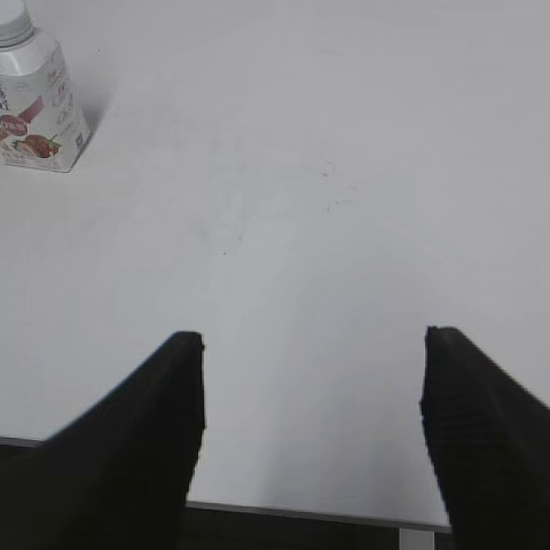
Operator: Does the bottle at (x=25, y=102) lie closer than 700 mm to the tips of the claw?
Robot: Yes.
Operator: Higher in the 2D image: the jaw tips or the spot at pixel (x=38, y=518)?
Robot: The jaw tips.
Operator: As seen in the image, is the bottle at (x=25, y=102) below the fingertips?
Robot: No.
